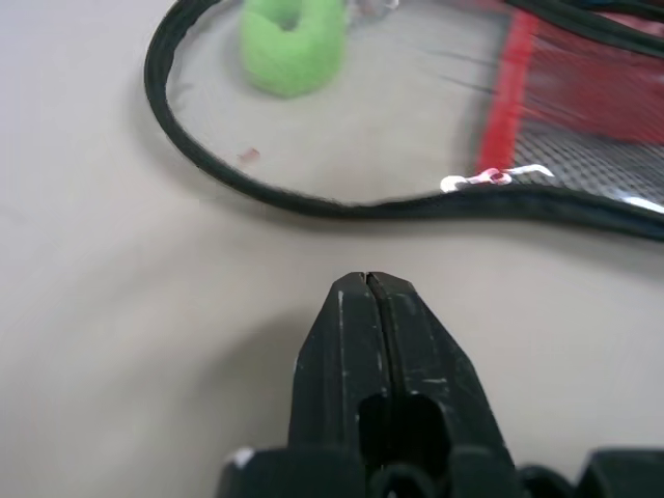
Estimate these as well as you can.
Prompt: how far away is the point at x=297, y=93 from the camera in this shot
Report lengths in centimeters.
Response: 18.0

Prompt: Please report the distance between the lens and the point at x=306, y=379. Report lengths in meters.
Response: 0.065

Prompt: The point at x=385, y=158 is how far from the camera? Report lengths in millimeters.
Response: 160

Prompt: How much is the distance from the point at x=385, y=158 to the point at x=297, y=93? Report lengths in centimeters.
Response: 5.3

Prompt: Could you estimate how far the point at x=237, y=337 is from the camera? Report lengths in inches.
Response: 4.7

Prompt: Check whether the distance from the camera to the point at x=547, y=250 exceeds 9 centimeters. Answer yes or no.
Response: Yes

